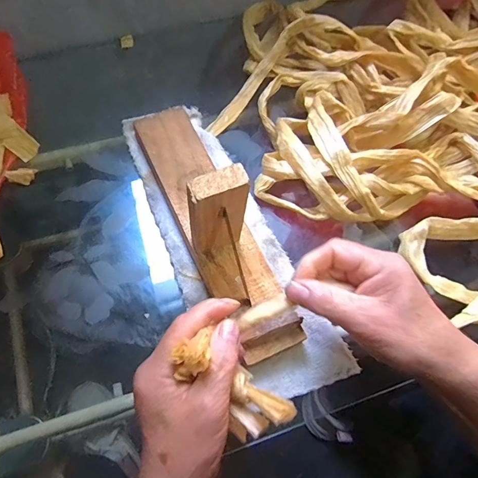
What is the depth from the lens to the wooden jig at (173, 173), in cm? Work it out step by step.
Edges: (149, 115), (279, 353)
Real size across the view ≈ 23.5 cm
Size in the image = √((279 − 149)² + (353 − 115)²) = 271 px
Focal length ≈ 380 px
Distance from the camera = focal length × real size ÷ size in the image = 380 × 23.5 ÷ 271 = 33.0 cm
